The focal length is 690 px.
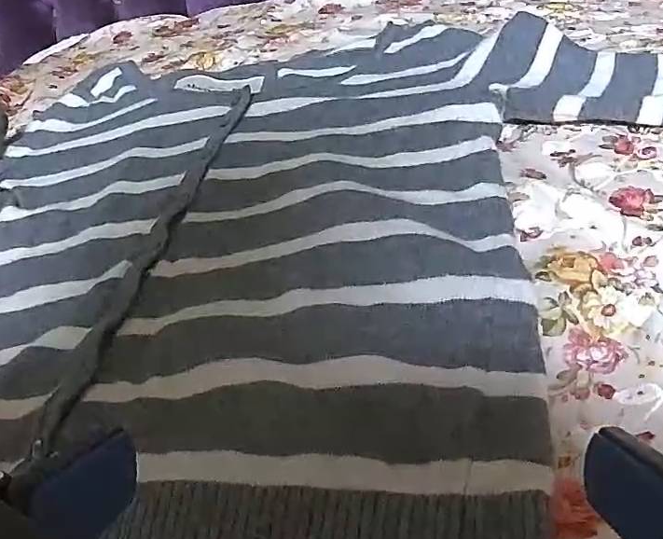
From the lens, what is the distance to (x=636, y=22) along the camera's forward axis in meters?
0.471

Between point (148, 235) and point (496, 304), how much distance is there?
0.577 ft

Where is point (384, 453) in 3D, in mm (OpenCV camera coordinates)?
(17, 58, 215)

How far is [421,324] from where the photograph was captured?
0.821 feet

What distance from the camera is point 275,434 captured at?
226 mm

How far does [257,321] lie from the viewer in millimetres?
268

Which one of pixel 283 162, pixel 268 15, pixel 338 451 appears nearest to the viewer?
pixel 338 451

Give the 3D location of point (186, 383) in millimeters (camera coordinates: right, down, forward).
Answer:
(-54, 42, 252)

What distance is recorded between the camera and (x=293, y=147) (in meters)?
0.380

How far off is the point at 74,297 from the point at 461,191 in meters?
0.190

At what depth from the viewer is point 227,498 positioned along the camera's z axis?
211 mm

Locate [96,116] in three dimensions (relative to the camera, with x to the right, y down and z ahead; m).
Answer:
(-0.174, -0.113, 0.485)

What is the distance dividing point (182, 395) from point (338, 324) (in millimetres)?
63

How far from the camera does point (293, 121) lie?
41.0 centimetres

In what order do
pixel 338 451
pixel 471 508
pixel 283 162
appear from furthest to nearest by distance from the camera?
pixel 283 162
pixel 338 451
pixel 471 508

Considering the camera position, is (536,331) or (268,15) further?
(268,15)

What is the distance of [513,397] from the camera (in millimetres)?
224

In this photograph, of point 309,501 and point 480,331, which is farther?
point 480,331

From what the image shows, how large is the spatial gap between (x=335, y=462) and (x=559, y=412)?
0.078 m

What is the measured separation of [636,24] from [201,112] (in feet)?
1.070

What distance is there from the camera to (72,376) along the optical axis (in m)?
0.270

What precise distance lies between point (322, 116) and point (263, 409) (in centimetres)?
22.5

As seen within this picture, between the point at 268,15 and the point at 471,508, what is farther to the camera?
the point at 268,15
